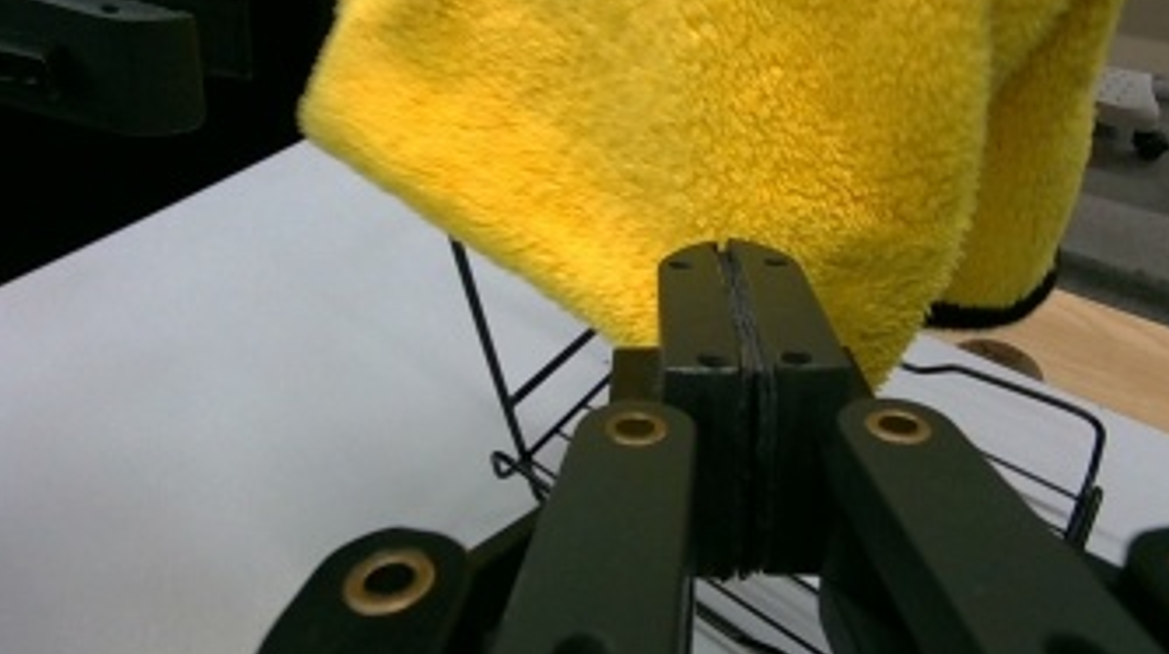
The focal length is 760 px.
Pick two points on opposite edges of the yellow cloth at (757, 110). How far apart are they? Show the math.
Real size ≈ 15.4 cm
Edge pixels: (302, 110), (1090, 110)
Size in pixels = 1090 - 302 = 788 px
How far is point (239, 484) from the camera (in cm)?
36.6
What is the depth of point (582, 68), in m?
0.14
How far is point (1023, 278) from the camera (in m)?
0.16
